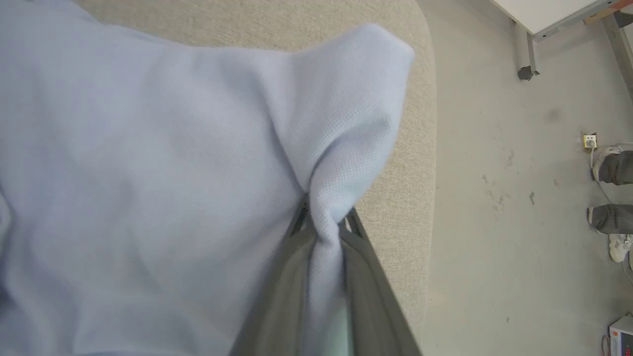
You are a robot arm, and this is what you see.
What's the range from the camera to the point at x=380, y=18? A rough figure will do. ~25 cm.
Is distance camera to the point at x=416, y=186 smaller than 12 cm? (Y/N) N.
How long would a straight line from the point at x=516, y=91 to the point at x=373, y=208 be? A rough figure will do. ~118 cm.
